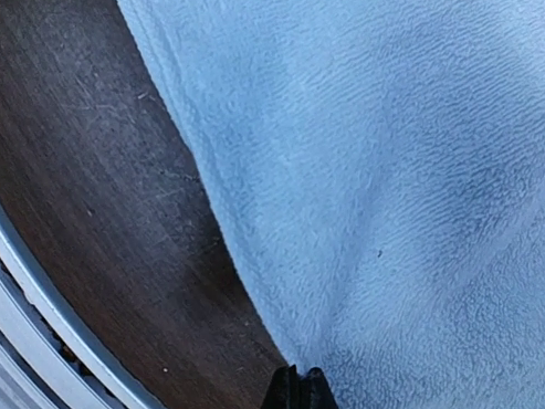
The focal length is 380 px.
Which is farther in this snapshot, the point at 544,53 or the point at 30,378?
the point at 30,378

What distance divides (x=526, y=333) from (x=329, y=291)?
9.7 cm

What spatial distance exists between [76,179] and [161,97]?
43 millimetres

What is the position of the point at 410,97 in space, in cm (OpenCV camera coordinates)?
(4.4, -3.4, 11.1)

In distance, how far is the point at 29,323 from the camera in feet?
0.438

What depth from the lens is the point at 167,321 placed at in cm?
13.3

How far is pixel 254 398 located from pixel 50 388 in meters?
0.097

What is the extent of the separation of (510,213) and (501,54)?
0.058 meters

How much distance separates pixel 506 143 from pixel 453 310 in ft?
0.213

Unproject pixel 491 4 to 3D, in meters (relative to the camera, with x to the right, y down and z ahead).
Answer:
(0.077, -0.070, 0.104)

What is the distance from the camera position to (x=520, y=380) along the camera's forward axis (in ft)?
0.450

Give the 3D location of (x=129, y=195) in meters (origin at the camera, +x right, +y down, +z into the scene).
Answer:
(-0.048, -0.003, 0.122)

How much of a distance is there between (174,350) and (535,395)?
0.574 feet

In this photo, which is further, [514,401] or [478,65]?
[514,401]

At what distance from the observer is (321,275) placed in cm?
11.9

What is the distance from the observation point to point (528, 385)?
139mm

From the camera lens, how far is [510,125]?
4.43 inches

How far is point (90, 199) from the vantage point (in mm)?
122

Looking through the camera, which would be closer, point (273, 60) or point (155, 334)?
point (273, 60)

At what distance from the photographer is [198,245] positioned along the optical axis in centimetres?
12.6

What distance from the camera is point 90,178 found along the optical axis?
12.0cm
